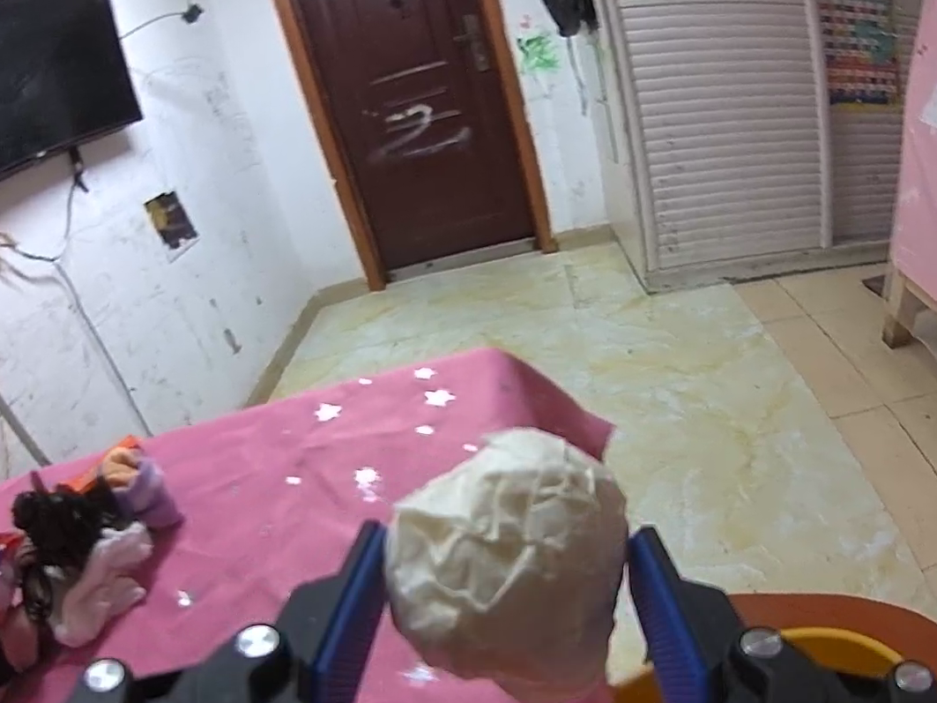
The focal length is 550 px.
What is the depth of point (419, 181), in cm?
225.4
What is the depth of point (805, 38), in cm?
128.4
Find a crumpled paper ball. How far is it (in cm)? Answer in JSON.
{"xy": [508, 559], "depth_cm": 9.1}
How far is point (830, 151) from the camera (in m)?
1.516
